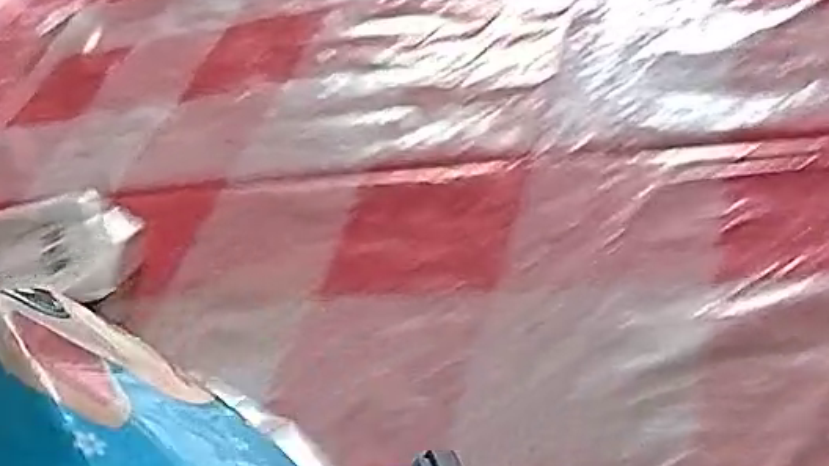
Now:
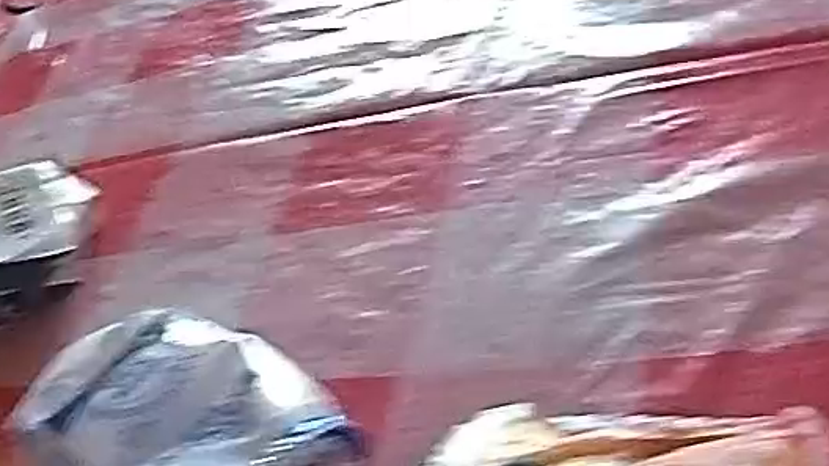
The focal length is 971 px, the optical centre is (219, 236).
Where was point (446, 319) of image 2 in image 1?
[485, 421]
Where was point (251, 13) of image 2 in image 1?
[310, 35]
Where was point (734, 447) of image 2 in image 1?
out of view
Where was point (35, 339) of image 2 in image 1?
hidden
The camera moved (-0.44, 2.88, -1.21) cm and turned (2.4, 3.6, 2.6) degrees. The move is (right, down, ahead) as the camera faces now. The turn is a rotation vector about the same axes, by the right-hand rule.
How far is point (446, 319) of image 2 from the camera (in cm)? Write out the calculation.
Same point in image 1: (485, 421)
Lens distortion: too large to triangulate
Depth ≈ 22.8 cm
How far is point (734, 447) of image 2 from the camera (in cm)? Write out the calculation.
Same point in image 1: out of view, so can't triangulate
Depth ≈ 13.5 cm
